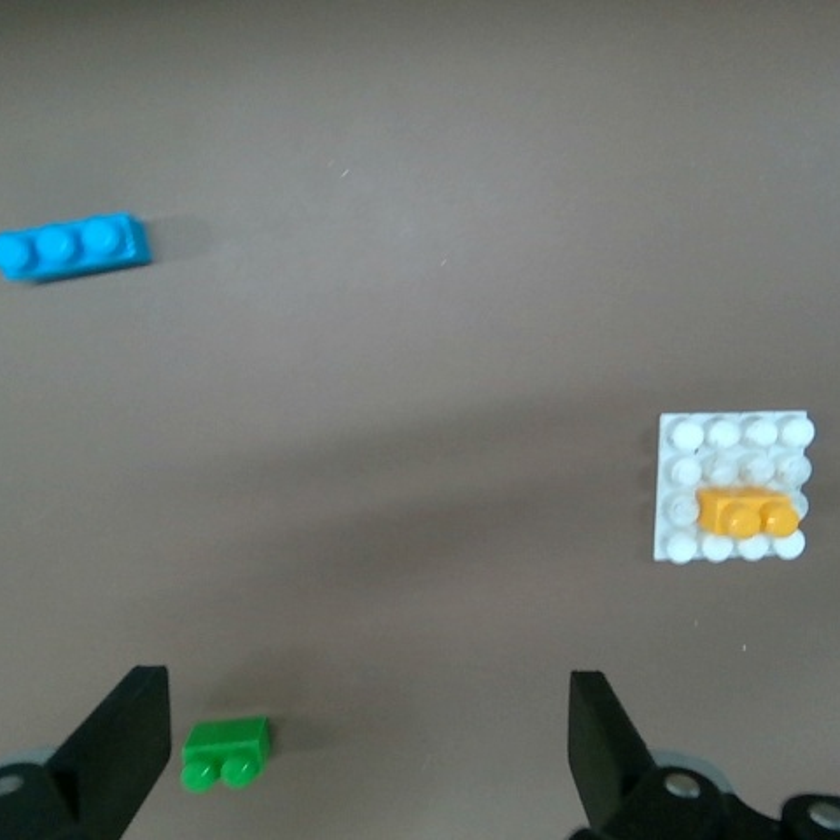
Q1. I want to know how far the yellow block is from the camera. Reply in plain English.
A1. About 525 mm from the camera.

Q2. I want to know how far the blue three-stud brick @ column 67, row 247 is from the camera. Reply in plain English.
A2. About 470 mm from the camera.

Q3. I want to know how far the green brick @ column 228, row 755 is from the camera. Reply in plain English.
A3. About 544 mm from the camera.

